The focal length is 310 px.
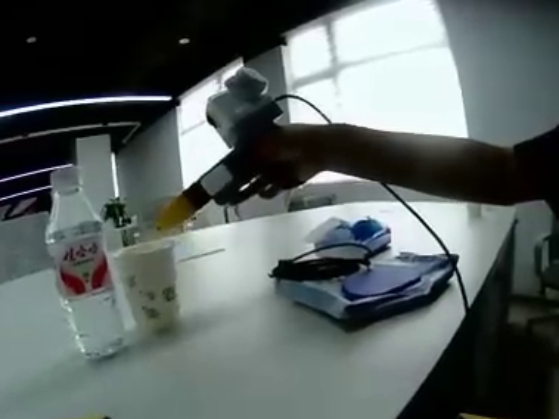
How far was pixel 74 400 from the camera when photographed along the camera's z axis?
0.166 meters

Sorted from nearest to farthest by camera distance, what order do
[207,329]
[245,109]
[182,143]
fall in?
1. [207,329]
2. [245,109]
3. [182,143]

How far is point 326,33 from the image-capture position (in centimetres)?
288.3

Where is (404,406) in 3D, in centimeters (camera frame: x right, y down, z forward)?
(7.3, 11.0, 14.3)

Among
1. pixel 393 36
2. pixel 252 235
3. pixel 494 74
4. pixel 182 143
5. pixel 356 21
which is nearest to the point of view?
pixel 252 235

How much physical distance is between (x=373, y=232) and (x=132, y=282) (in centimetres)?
43.8

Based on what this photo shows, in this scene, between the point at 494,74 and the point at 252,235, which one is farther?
the point at 494,74

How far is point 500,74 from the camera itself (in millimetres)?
1778

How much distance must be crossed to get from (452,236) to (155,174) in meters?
5.800

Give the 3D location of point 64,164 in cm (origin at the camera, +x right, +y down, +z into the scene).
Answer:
(-443.9, -118.5, 536.3)

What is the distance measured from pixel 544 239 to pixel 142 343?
212.1 cm

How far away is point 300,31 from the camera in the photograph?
3118mm

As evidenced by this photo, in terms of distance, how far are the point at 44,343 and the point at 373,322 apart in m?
0.378

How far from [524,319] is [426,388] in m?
2.136

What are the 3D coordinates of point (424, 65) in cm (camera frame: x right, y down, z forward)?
(117.1, -128.0, 224.4)

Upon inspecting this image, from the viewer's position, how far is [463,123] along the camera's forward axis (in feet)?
6.840

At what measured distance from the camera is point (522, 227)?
1818mm

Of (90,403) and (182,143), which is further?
(182,143)

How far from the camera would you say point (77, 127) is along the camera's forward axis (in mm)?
4766

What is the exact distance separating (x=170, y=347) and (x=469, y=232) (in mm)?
694

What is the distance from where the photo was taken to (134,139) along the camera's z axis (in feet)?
20.515

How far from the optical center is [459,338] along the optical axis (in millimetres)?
221
